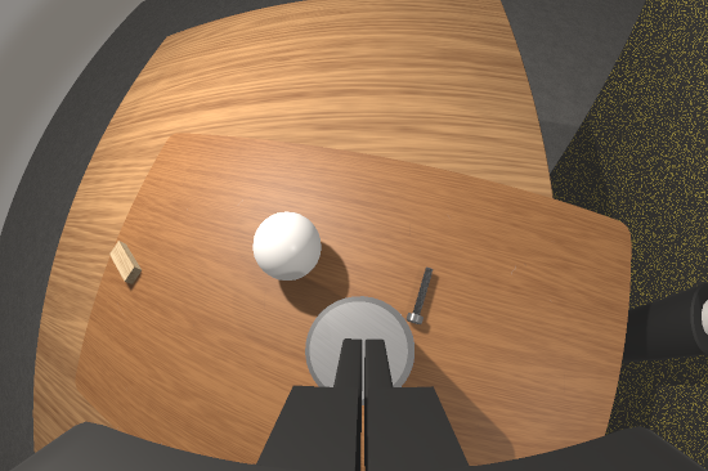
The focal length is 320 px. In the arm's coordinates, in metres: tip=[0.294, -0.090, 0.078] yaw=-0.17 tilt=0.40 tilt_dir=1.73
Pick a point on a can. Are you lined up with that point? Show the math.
Can: pixel (363, 326)
Where the gripper would land: (371, 352)
Error right in the picture ≈ -0.005 m
Error up in the picture ≈ 0.015 m
Picture right, in the arm's axes = (cos(yaw), sin(yaw)) = (cos(-0.17), sin(-0.17)) = (0.986, -0.169)
Picture up, in the arm's axes = (-sin(yaw), cos(yaw)) = (0.169, 0.986)
Move = error right · picture right + error up · picture up = -0.005 · (0.986, -0.169) + 0.015 · (0.169, 0.986) = (-0.002, 0.016) m
Goal = tip + move = (0.294, -0.090) + (-0.002, 0.016) = (0.292, -0.074) m
Distance to move = √((-0.002)² + 0.016²) = 0.016 m
Lined up (within 0.02 m)? 0.016 < 0.02, so yes
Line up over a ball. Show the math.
Ball: pixel (287, 246)
Where the gripper would land: (371, 352)
Error right in the picture ≈ -0.079 m
Error up in the picture ≈ 0.089 m
Picture right, in the arm's axes = (cos(yaw), sin(yaw)) = (cos(-0.17), sin(-0.17)) = (0.986, -0.169)
Picture up, in the arm's axes = (-sin(yaw), cos(yaw)) = (0.169, 0.986)
Move = error right · picture right + error up · picture up = -0.079 · (0.986, -0.169) + 0.089 · (0.169, 0.986) = (-0.063, 0.101) m
Goal = tip + move = (0.294, -0.090) + (-0.063, 0.101) = (0.231, 0.011) m
Distance to move = √((-0.063)² + 0.101²) = 0.119 m
Lined up to begin with (within 0.02 m)? 0.119 ≥ 0.02, so no
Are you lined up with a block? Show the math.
Block: pixel (125, 263)
Where the gripper would land: (371, 352)
Error right in the picture ≈ -0.347 m
Error up in the picture ≈ 0.095 m
Picture right, in the arm's axes = (cos(yaw), sin(yaw)) = (cos(-0.17), sin(-0.17)) = (0.986, -0.169)
Picture up, in the arm's axes = (-sin(yaw), cos(yaw)) = (0.169, 0.986)
Move = error right · picture right + error up · picture up = -0.347 · (0.986, -0.169) + 0.095 · (0.169, 0.986) = (-0.326, 0.152) m
Goal = tip + move = (0.294, -0.090) + (-0.326, 0.152) = (-0.032, 0.062) m
Distance to move = √((-0.326)² + 0.152²) = 0.360 m
Lined up (within 0.02 m)? 0.360 ≥ 0.02, so no
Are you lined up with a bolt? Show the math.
Bolt: pixel (420, 299)
Where the gripper would land: (371, 352)
Error right in the picture ≈ 0.033 m
Error up in the picture ≈ 0.050 m
Picture right, in the arm's axes = (cos(yaw), sin(yaw)) = (cos(-0.17), sin(-0.17)) = (0.986, -0.169)
Picture up, in the arm's axes = (-sin(yaw), cos(yaw)) = (0.169, 0.986)
Move = error right · picture right + error up · picture up = 0.033 · (0.986, -0.169) + 0.050 · (0.169, 0.986) = (0.041, 0.044) m
Goal = tip + move = (0.294, -0.090) + (0.041, 0.044) = (0.335, -0.046) m
Distance to move = √(0.041² + 0.044²) = 0.060 m
Lined up (within 0.02 m)? 0.060 ≥ 0.02, so no
